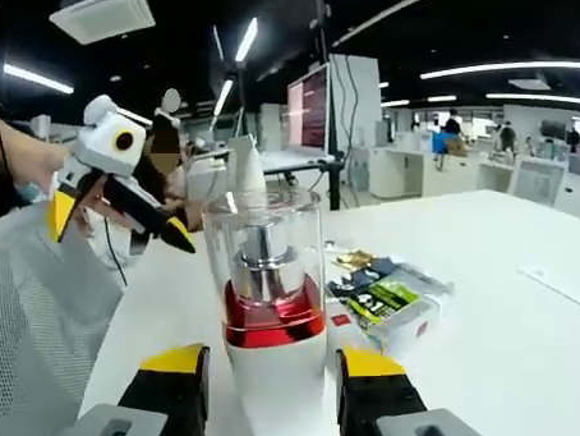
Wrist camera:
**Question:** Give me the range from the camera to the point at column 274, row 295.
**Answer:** 0.08 m

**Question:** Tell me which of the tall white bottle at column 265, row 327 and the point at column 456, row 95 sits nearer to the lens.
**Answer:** the tall white bottle at column 265, row 327

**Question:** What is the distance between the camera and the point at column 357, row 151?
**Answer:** 4.04 m

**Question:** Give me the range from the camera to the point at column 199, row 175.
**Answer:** 1.79 m

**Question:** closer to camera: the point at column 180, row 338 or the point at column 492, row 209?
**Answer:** the point at column 180, row 338

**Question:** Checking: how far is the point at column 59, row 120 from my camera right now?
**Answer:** 3.73 m

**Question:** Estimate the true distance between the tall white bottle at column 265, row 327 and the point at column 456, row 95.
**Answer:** 6.20 m

